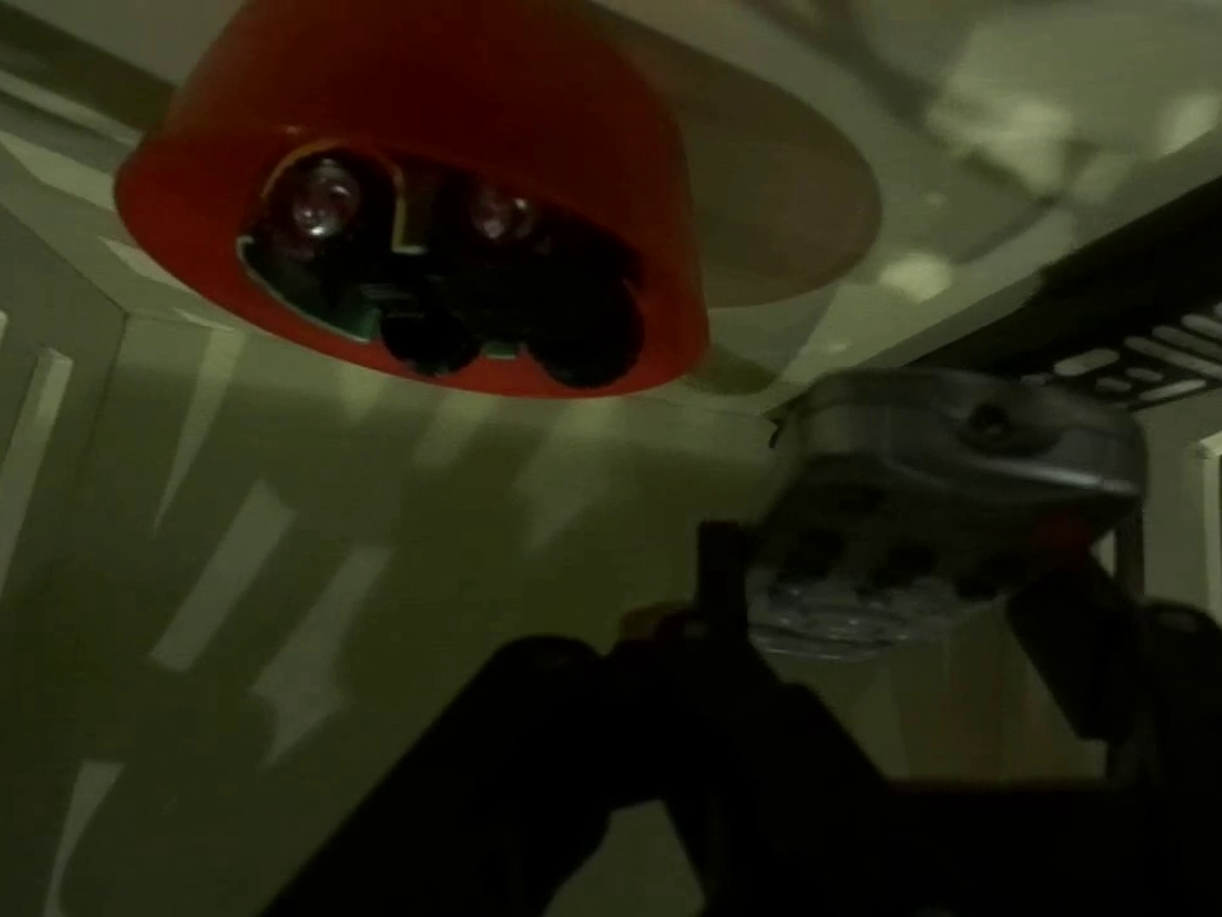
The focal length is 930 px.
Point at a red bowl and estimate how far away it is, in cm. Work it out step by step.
Pixel: (483, 87)
Endpoints: (117, 198), (689, 198)
Size in pixels = 689 - 117 = 572 px
Real size ≈ 10.7 cm
Depth = focal length * real size / size in pixels = 930 * 10.7 / 572 = 17.4 cm
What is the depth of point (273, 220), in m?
0.184
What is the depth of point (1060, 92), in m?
0.189
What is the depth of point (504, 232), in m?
0.176
